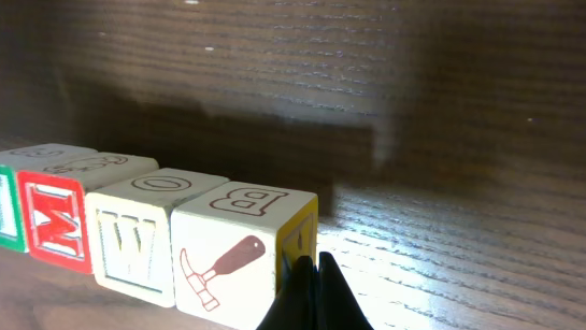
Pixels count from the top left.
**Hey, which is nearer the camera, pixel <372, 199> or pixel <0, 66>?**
pixel <372, 199>

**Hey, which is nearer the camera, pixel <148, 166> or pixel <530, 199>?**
pixel <530, 199>

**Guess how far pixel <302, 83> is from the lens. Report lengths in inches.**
approximately 5 inches

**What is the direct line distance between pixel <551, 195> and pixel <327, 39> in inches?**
approximately 3 inches

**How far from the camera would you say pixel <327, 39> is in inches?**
approximately 4 inches

